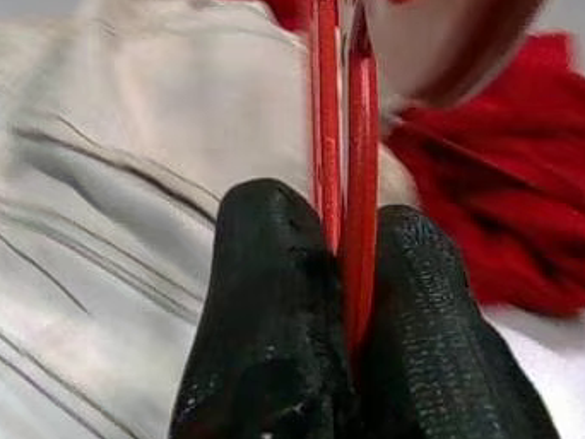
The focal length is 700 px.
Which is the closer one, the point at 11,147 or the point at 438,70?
the point at 438,70

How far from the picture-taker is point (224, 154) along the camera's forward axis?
0.876ft

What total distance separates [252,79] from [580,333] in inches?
6.87

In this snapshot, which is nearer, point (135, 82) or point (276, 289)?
point (276, 289)

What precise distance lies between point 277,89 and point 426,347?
9.46 inches

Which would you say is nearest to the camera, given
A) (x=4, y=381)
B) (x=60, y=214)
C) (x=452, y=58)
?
(x=452, y=58)

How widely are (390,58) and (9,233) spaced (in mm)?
228

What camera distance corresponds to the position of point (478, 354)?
0.210 feet

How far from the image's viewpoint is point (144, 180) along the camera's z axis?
25.5 cm

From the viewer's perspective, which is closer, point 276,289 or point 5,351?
point 276,289

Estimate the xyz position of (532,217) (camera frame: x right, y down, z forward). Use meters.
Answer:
(0.103, -0.001, 0.299)

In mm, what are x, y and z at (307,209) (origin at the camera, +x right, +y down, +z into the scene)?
(2, -1, 83)

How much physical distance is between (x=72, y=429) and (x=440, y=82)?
162mm

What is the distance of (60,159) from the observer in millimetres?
262

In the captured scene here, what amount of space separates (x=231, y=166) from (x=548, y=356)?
14.4 centimetres

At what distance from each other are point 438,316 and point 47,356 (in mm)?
176

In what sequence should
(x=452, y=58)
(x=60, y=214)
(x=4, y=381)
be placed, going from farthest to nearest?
(x=60, y=214) > (x=4, y=381) > (x=452, y=58)

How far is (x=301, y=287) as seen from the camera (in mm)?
67

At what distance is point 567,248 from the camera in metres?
0.295

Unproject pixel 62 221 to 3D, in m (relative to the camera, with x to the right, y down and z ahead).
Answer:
(-0.086, 0.001, 0.256)

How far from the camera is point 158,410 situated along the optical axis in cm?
19.0

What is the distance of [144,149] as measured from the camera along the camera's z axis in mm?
265

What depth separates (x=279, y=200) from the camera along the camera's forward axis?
0.269 ft
